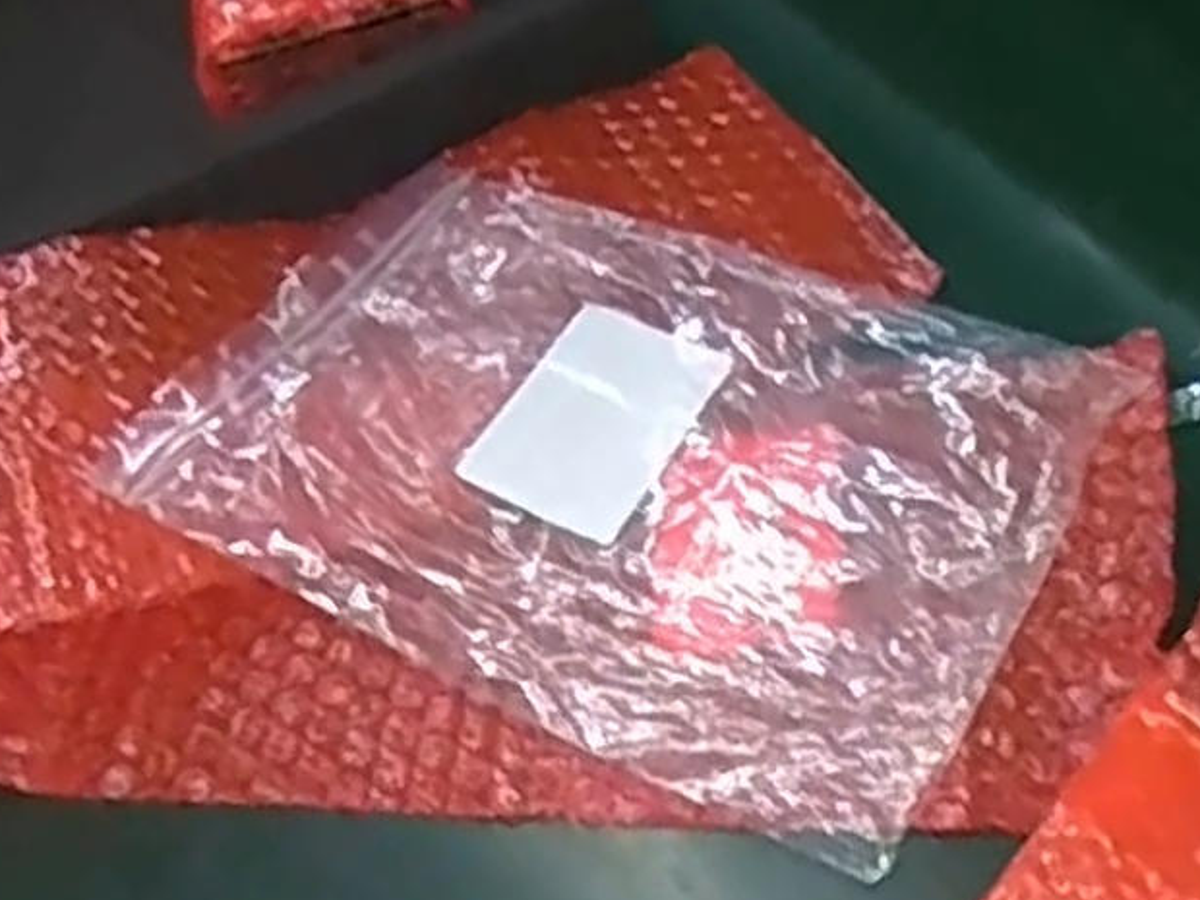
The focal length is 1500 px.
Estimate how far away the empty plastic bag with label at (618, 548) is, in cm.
40.5
